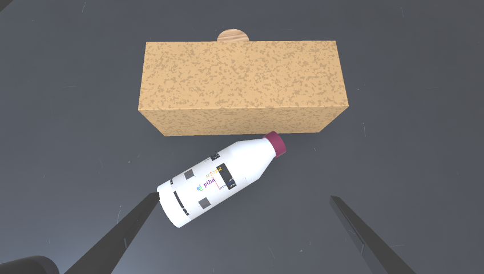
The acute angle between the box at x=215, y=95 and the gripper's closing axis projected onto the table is 3 degrees.
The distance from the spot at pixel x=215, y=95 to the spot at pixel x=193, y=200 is 0.106 m.
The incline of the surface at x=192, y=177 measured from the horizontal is 26 degrees.
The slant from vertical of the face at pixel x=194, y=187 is 89 degrees.
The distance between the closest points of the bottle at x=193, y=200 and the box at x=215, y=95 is 0.005 m.
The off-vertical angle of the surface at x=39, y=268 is 0 degrees.
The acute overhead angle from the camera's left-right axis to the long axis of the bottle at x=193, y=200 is 31 degrees.
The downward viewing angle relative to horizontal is 72 degrees.
